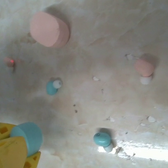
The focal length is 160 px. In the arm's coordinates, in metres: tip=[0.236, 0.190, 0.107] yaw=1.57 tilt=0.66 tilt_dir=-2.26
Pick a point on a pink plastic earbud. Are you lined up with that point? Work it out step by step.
Pink plastic earbud: pixel (144, 68)
Spot straight below the gripper: (145, 111)
Error right in the picture ≈ 0.002 m
Error up in the picture ≈ 0.046 m
Picture right, in the arm's axes = (cos(yaw), sin(yaw)) = (cos(1.57), sin(1.57)) = (0.001, 1.000)
Picture up, in the arm's axes = (-sin(yaw), cos(yaw)) = (-1.000, 0.001)
Move = error right * picture right + error up * picture up = 0.002 * (0.001, 1.000) + 0.046 * (-1.000, 0.001) = (-0.046, 0.002) m
Target = tip + move = (0.236, 0.190) + (-0.046, 0.002) = (0.190, 0.192) m
Length of the move = sqrt((-0.046)^2 + 0.002^2) = 0.046 m
Lined up (within 0.02 m)? 0.046 >= 0.02, so no
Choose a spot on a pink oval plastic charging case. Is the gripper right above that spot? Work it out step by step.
Pink oval plastic charging case: pixel (49, 28)
Spot straight below the gripper: (145, 111)
Error right in the picture ≈ -0.115 m
Error up in the picture ≈ 0.099 m
Picture right, in the arm's axes = (cos(yaw), sin(yaw)) = (cos(1.57), sin(1.57)) = (0.001, 1.000)
Picture up, in the arm's axes = (-sin(yaw), cos(yaw)) = (-1.000, 0.001)
Move = error right * picture right + error up * picture up = -0.115 * (0.001, 1.000) + 0.099 * (-1.000, 0.001) = (-0.099, -0.115) m
Target = tip + move = (0.236, 0.190) + (-0.099, -0.115) = (0.137, 0.075) m
Length of the move = sqrt((-0.099)^2 + (-0.115)^2) = 0.152 m
Lined up (within 0.02 m)? 0.152 >= 0.02, so no
